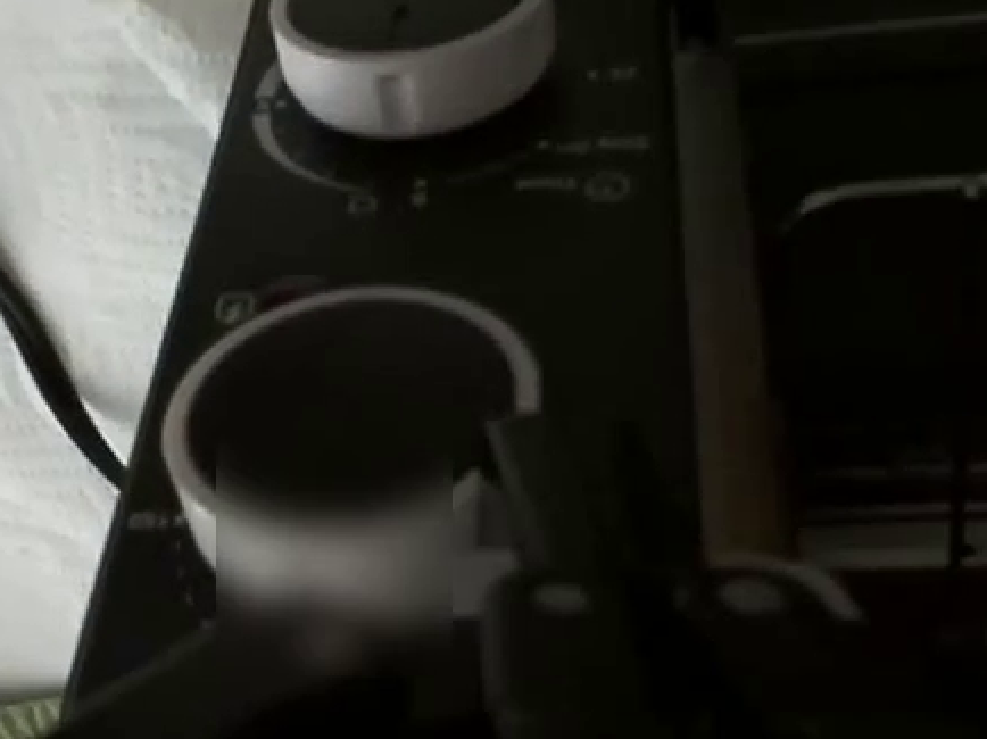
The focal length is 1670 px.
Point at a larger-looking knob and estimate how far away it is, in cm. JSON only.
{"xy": [419, 7], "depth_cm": 24.2}
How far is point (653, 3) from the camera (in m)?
0.27
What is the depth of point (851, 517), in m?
0.27
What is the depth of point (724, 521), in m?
0.19
